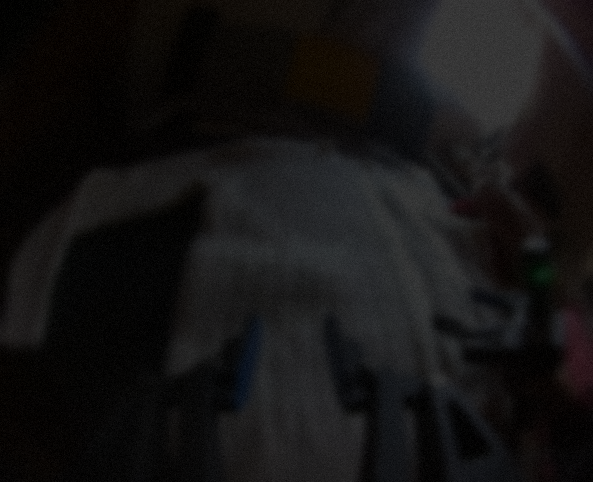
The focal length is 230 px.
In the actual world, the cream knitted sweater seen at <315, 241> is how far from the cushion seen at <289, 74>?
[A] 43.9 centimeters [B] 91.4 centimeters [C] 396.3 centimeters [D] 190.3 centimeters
B

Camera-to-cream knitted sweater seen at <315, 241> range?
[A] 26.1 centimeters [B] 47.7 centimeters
A

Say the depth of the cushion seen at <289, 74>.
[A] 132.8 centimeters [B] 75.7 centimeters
B

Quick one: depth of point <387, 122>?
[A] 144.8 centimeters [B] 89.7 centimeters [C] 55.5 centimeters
B

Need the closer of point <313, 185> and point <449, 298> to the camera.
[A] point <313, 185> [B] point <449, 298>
B

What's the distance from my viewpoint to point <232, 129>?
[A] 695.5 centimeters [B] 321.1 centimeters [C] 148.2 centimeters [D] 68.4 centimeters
D

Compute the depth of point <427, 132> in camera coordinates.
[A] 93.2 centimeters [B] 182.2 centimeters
A

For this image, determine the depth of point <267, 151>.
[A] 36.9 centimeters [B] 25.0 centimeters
A

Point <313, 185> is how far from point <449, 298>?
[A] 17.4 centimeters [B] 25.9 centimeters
B

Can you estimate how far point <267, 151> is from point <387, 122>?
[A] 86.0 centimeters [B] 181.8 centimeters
A

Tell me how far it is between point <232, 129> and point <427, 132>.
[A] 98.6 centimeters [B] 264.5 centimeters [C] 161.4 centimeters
A

